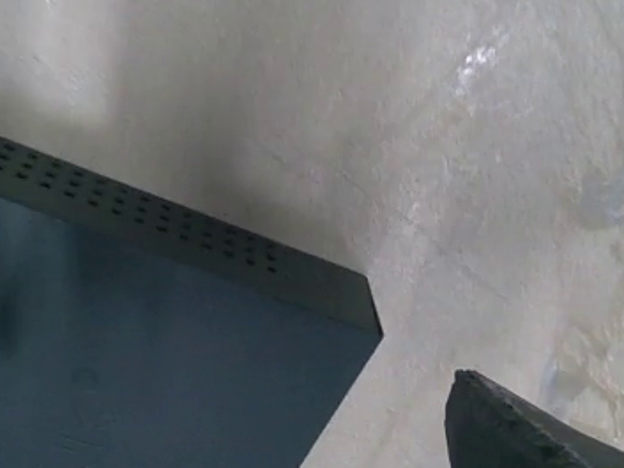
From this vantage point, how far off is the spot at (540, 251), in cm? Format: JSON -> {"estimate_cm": 18.4}
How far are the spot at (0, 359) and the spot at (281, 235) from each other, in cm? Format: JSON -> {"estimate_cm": 6.7}
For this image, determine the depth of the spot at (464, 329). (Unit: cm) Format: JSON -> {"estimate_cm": 19.2}
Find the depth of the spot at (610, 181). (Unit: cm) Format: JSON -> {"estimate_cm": 17.7}
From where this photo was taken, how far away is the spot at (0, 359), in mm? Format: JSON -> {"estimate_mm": 152}
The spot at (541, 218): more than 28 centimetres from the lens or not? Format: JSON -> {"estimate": false}
